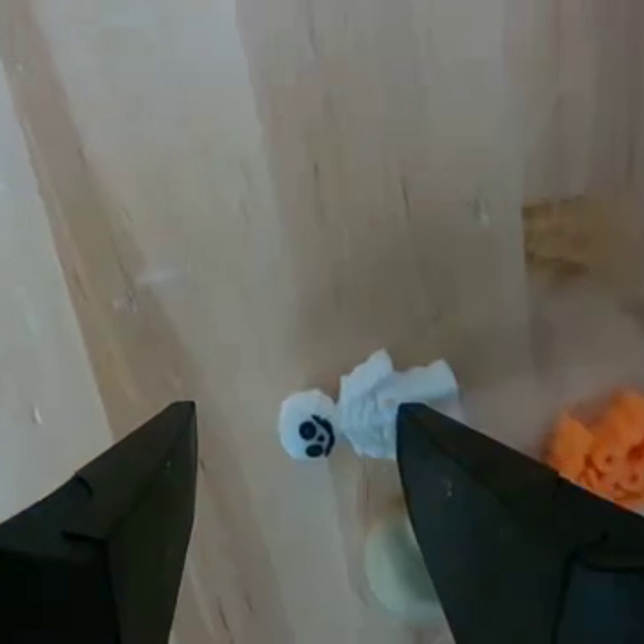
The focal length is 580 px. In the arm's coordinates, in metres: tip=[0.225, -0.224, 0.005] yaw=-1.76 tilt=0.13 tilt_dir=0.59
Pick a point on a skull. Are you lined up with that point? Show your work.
Skull: at (306, 432)
Going straight down, the gripper lands at: (300, 403)
Gap right in the picture: about 0.001 m
Gap up in the picture: about -0.006 m
Picture right, in the arm's axes = (cos(yaw), sin(yaw)) = (cos(-1.76), sin(-1.76)) = (-0.188, -0.982)
Picture up, in the arm's axes = (-sin(yaw), cos(yaw)) = (0.982, -0.188)
Move = gap right * picture right + gap up * picture up = 0.001 * (-0.188, -0.982) + (-0.006) * (0.982, -0.188) = (-0.006, 0.000) m
Target = tip + move = (0.225, -0.224) + (-0.006, 0.000) = (0.219, -0.224) m
Distance to move = sqrt((-0.006)^2 + 0.000^2) = 0.006 m
Lined up (within 0.02 m)? 0.006 < 0.02, so yes
